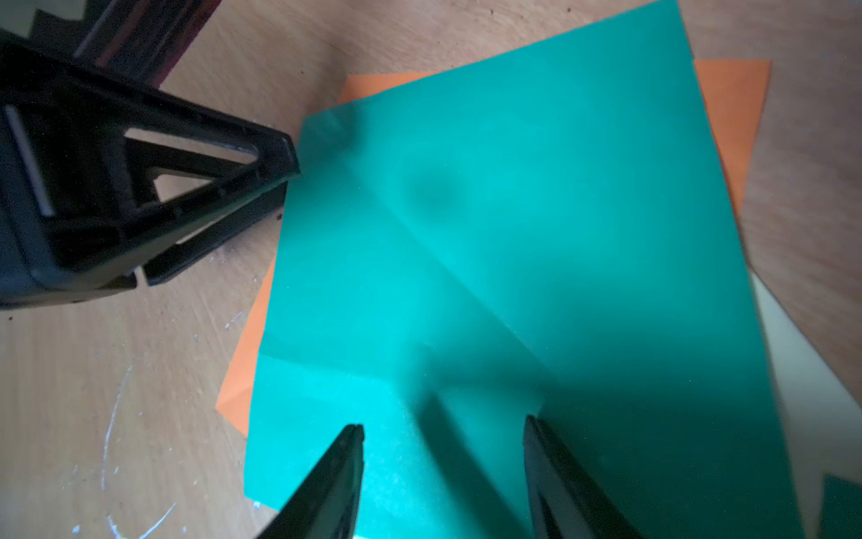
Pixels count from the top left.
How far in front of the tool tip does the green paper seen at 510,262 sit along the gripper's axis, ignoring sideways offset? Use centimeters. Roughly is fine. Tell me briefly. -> 4 cm from the fingertips.
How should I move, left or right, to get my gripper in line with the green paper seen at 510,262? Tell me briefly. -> I'd say right.
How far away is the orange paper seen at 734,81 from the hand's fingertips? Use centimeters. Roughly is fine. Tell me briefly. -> Around 15 cm, I'd say.
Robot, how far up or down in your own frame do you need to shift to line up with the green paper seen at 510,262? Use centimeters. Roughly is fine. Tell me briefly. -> The green paper seen at 510,262 is 4 cm up.
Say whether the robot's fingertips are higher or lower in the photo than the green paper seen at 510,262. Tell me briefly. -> In the photo, the robot's fingertips appear lower than the green paper seen at 510,262.
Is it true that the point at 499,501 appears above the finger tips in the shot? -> No.
